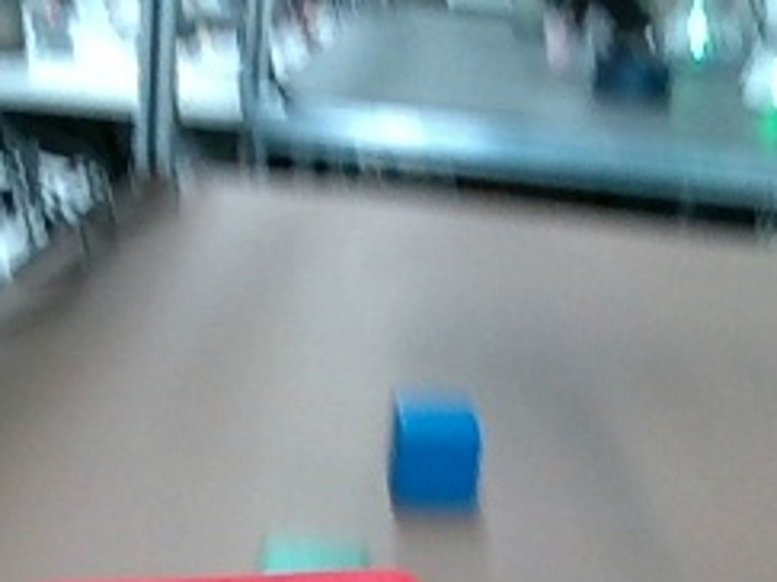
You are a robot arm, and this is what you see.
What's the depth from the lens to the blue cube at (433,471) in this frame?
Approx. 713 millimeters.

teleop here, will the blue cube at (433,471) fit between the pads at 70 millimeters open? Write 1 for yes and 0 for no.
1

